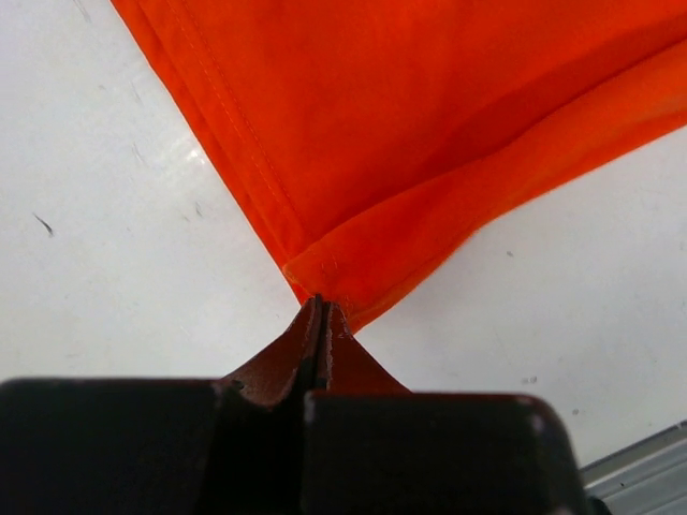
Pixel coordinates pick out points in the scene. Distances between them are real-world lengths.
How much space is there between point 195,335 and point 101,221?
78 millimetres

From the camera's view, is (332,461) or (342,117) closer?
(332,461)

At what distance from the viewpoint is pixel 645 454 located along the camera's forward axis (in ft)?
0.893

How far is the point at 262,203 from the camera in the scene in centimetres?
21.0

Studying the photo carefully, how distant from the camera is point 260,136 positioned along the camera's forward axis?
0.199 meters

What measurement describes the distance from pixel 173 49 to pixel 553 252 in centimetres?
21.3

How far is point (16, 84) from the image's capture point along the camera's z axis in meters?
0.191

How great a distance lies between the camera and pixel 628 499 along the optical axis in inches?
11.24

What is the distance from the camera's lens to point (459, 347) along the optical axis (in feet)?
0.796

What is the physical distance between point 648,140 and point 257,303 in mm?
214

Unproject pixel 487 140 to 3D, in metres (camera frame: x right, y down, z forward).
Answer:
(0.070, -0.057, 0.200)

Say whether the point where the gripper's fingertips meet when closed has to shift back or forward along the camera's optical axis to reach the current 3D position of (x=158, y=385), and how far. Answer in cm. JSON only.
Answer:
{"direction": "back", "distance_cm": 11.5}

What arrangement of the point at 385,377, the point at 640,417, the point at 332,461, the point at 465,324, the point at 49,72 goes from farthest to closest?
the point at 640,417 → the point at 465,324 → the point at 49,72 → the point at 385,377 → the point at 332,461

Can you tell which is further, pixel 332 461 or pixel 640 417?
pixel 640 417

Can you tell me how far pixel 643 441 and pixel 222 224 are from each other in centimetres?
29.6

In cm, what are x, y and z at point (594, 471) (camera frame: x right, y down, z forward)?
(16.8, 14.1, 27.7)

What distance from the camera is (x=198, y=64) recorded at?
0.188 meters

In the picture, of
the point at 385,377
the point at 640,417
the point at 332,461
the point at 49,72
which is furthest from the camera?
the point at 640,417

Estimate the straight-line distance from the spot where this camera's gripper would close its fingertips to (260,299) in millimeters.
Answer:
89

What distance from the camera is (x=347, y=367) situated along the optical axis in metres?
0.087

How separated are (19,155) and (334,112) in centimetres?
15.4

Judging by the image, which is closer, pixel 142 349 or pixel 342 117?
pixel 342 117

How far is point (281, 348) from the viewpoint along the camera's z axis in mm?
98

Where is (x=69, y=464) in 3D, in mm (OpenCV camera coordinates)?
(-20, 15, 30)

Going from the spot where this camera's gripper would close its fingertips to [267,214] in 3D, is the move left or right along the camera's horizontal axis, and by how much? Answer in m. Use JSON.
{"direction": "left", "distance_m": 0.031}

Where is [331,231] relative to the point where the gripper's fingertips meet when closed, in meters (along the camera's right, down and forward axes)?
(0.001, -0.032, 0.055)

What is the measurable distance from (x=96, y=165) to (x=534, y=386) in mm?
272
